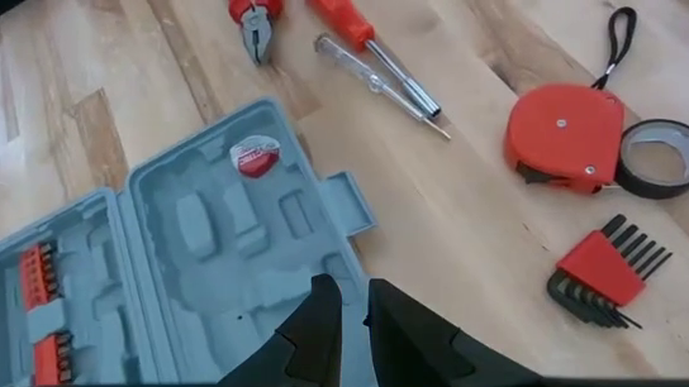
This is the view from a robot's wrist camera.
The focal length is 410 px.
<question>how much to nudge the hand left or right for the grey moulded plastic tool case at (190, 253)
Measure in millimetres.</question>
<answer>left 95 mm</answer>
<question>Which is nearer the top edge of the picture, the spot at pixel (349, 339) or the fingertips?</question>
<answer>the fingertips</answer>
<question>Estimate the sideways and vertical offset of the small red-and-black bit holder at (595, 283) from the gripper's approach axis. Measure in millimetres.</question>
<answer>right 132 mm, down 45 mm</answer>
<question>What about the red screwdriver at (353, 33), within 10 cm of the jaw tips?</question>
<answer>nope</answer>
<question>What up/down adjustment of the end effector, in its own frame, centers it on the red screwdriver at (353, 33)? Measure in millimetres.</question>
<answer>up 84 mm</answer>
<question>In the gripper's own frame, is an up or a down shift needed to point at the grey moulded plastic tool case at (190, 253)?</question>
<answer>down</answer>
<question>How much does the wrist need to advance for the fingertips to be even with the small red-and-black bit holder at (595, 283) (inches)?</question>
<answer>3.6 in</answer>
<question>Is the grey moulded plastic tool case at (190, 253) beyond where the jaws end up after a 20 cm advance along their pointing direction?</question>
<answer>nope</answer>
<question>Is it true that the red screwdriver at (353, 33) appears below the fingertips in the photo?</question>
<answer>nope</answer>
